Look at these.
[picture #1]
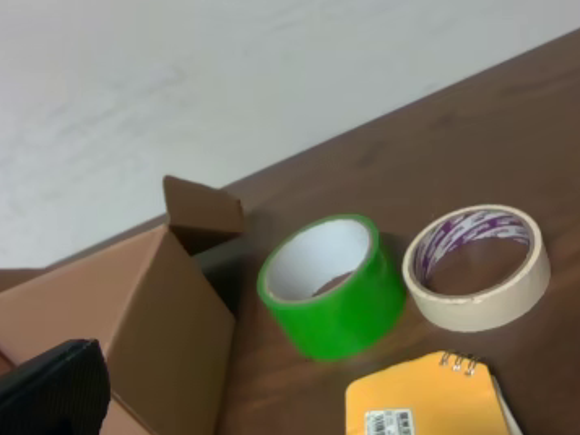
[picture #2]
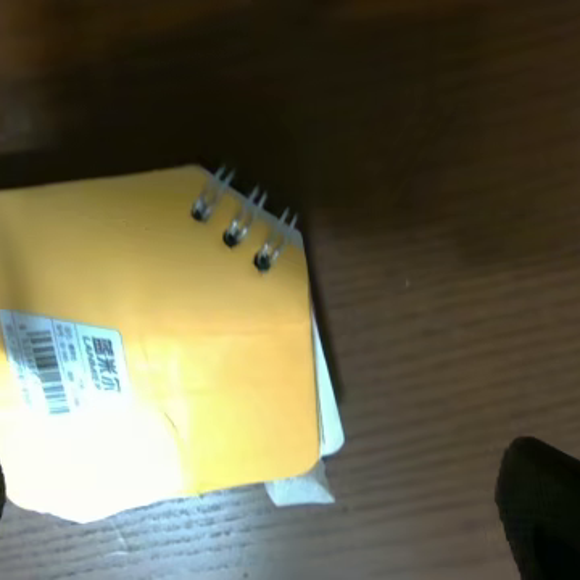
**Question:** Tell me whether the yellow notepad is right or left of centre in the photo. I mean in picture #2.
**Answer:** Left

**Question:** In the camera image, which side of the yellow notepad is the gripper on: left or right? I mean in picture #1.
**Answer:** Left

